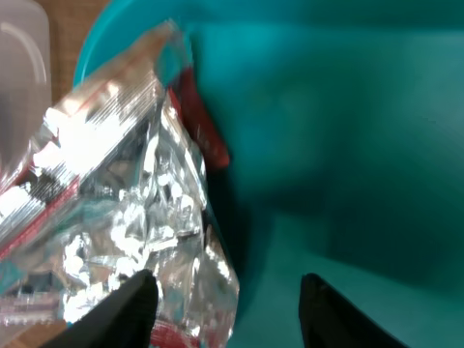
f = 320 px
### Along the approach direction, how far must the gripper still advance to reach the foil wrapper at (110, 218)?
18 millimetres.

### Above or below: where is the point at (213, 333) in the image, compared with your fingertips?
Below.

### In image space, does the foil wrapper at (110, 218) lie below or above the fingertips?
Above.

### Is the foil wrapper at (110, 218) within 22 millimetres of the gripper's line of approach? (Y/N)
N.

